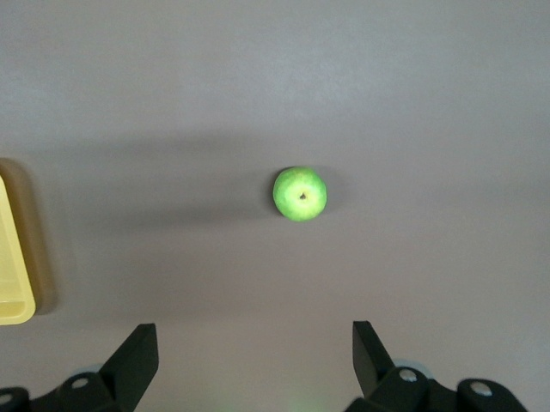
To center the gripper on the green apple, go left or right?
right
Teleop question: on the wrist feed, do I drive up or down to aim at the green apple?
up
Report the distance the green apple lies ahead of the fingertips along the gripper's heading.
300 millimeters
